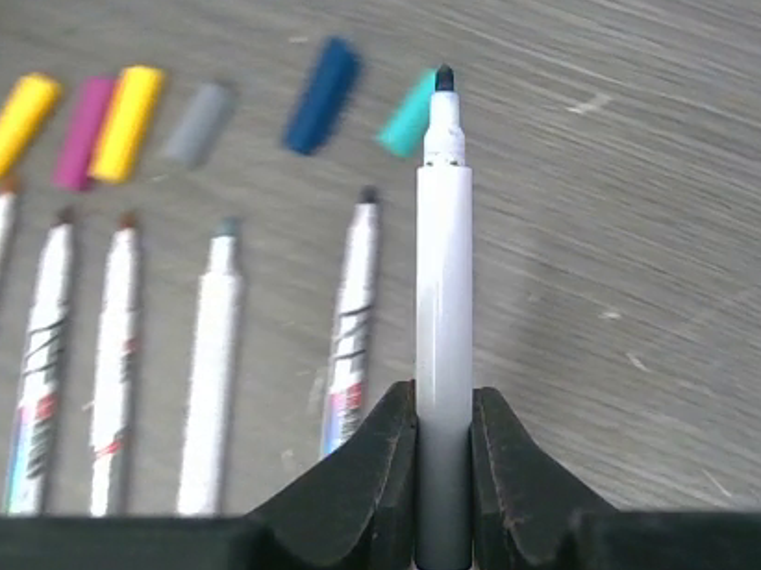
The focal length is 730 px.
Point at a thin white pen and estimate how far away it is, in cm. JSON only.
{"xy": [208, 421], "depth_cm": 25.0}
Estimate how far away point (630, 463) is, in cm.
24.3
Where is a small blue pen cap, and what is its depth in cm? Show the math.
Pixel: (336, 73)
Edges: (298, 153), (348, 44)
Size in pixels = sqrt((348 - 298)**2 + (153 - 44)**2) = 120 px
Physical size ~ 4.1 cm
Distance from the camera = focal length * physical size / size in pixels = 730 * 4.1 / 120 = 24.9 cm
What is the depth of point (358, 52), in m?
0.259
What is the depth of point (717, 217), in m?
0.244
